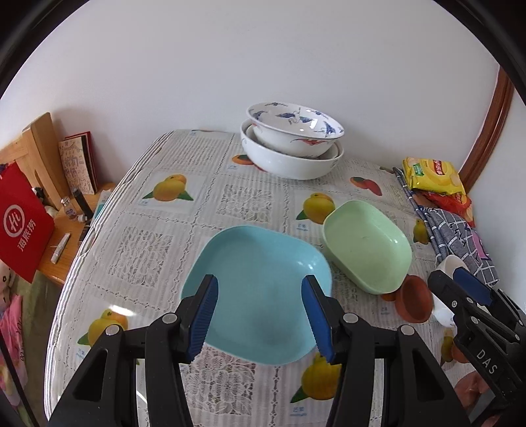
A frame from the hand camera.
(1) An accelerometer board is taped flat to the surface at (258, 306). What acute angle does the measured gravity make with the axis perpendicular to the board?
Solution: approximately 2 deg
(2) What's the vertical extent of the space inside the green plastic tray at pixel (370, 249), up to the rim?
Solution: approximately 2.8 cm
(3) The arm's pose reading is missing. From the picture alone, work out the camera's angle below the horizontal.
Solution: approximately 47 deg
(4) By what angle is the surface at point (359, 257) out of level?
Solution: approximately 0 deg
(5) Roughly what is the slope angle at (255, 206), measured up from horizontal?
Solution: approximately 0 deg
